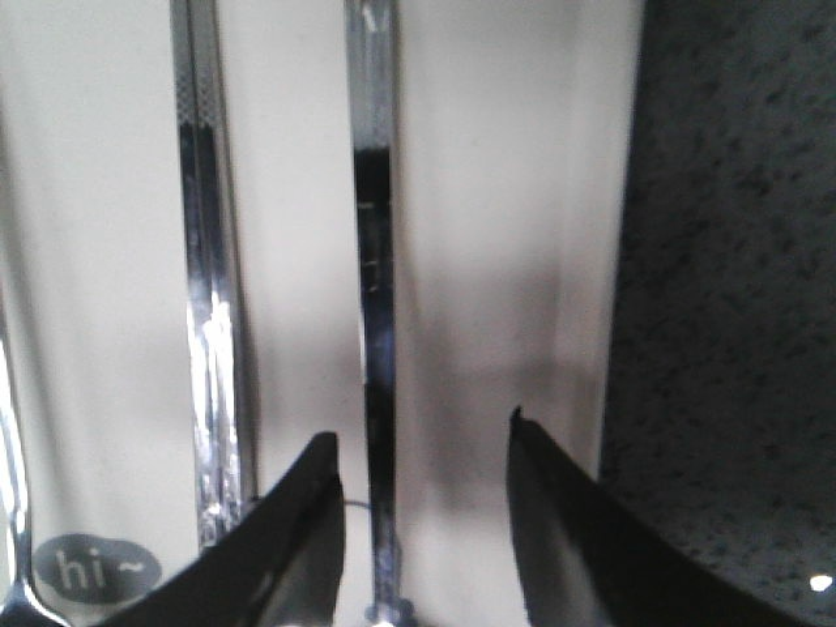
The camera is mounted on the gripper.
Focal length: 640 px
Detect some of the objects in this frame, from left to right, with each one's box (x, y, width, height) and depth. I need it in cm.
- white tray: [0, 0, 641, 627], 12.8 cm
- silver metal utensil: [171, 0, 85, 549], 14.6 cm
- silver metal utensil: [346, 0, 64, 626], 12.6 cm

